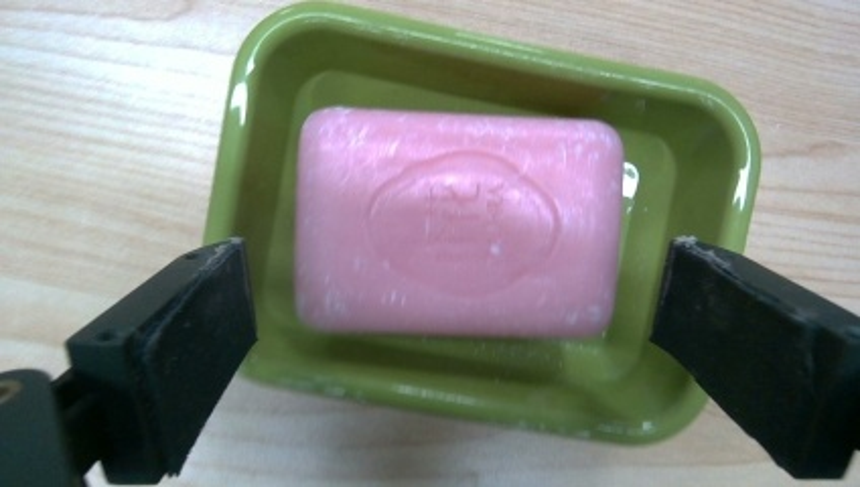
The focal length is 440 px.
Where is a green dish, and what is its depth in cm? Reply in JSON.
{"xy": [599, 388], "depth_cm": 12.5}
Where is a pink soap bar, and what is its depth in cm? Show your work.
Pixel: (457, 207)
Edge pixels: (297, 217), (617, 233)
Span in pixels = √((617 - 297)² + (233 - 217)²) = 320 px
Real span ≈ 7.1 cm
Depth = focal length × real span / span in pixels = 440 × 7.1 / 320 = 9.8 cm
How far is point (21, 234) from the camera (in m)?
0.134
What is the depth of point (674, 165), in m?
0.127
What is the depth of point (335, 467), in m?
0.135
